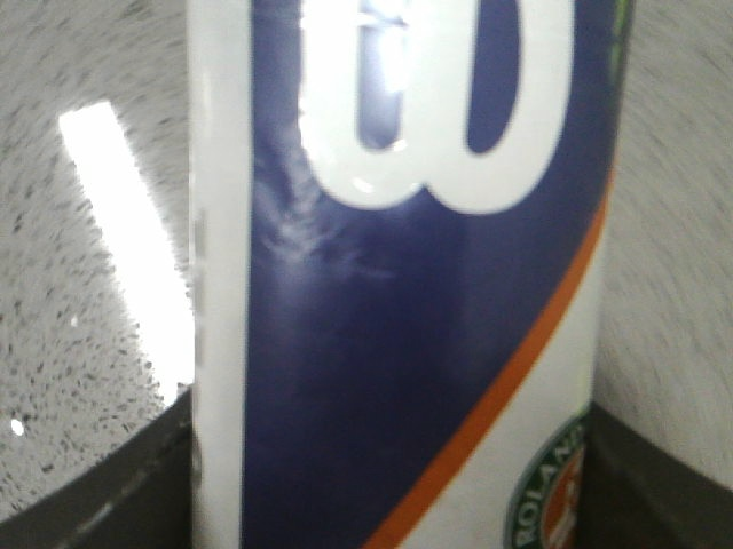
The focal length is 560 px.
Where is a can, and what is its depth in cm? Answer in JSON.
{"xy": [401, 157], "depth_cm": 6.5}
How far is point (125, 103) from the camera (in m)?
0.19
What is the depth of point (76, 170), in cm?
18.7
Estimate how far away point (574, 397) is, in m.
0.08
